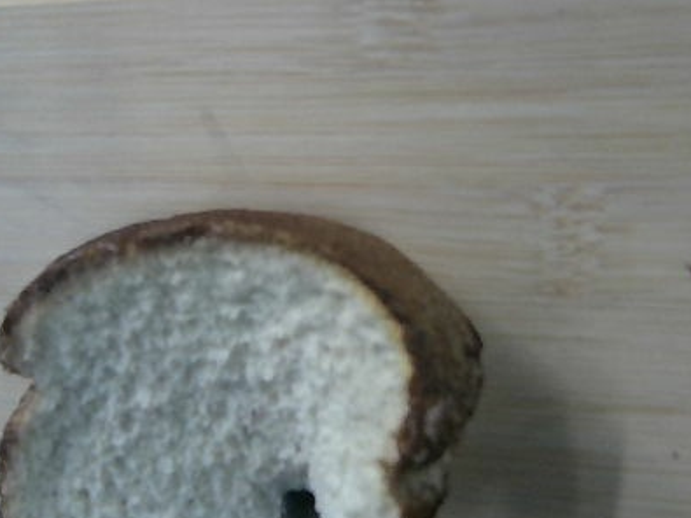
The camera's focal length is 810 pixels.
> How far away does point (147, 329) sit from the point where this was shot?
Estimated at 14.0cm.
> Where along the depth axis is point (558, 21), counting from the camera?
It's 13.1cm away.
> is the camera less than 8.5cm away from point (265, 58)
no
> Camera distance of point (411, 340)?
I'd estimate 12.9cm.
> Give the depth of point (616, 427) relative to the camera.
That's 14.7cm.
